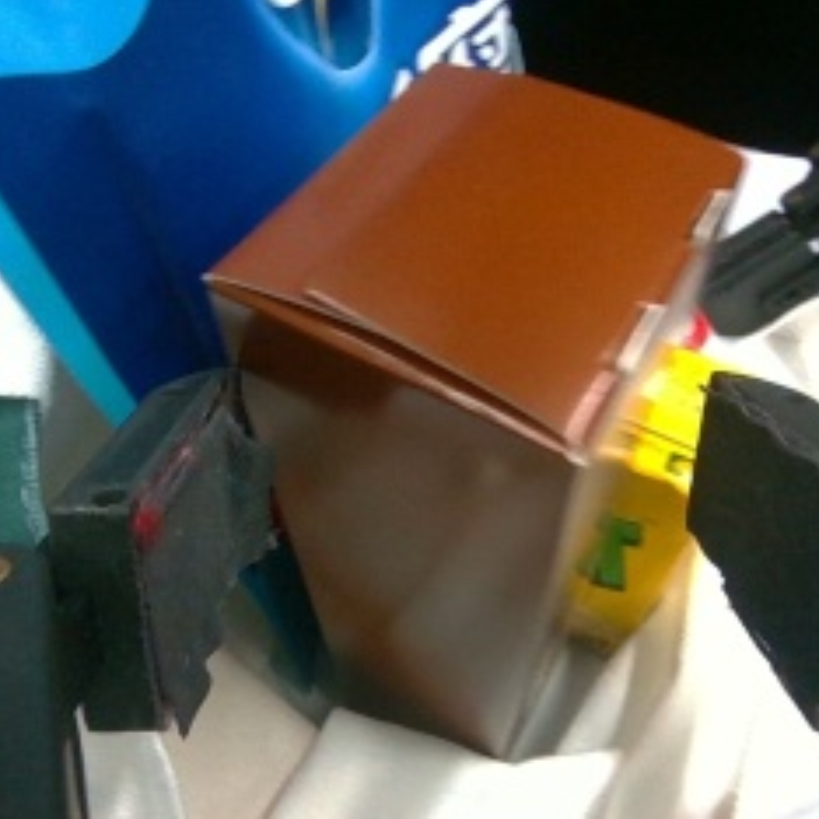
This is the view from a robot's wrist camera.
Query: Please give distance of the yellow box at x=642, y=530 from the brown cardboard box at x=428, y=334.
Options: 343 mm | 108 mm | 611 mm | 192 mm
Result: 108 mm
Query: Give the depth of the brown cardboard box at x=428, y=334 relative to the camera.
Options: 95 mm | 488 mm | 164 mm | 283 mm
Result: 95 mm
